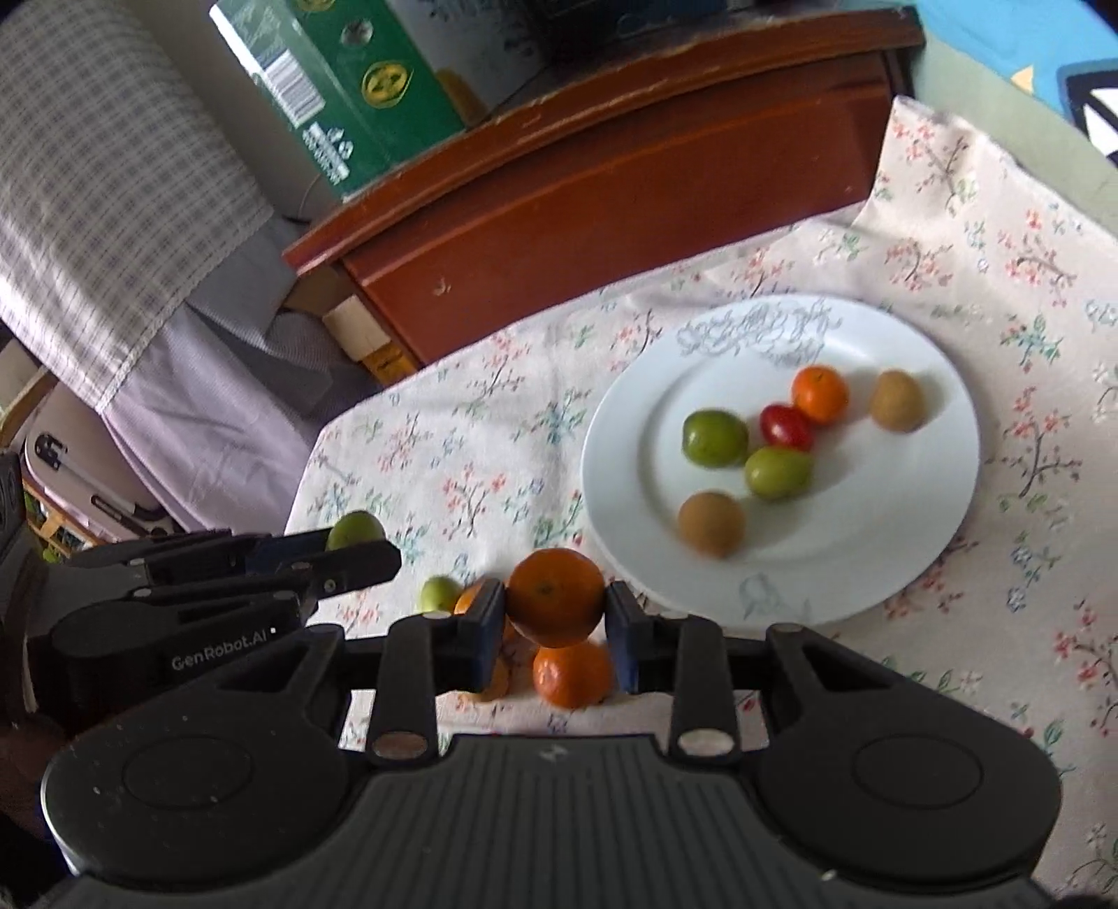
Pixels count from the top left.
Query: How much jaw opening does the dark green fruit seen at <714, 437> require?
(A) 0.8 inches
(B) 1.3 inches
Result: B
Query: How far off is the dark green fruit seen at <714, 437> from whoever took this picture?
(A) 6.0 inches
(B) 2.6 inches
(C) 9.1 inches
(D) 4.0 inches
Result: C
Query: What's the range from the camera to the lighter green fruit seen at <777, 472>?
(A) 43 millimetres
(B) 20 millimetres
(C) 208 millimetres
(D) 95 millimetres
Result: C
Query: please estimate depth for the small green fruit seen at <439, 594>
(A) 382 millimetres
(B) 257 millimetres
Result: B
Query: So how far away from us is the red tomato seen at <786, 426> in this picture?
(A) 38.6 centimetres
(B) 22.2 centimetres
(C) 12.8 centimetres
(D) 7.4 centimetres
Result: B
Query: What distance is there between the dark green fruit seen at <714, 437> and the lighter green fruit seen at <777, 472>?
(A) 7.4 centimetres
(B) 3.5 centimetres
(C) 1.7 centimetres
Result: B
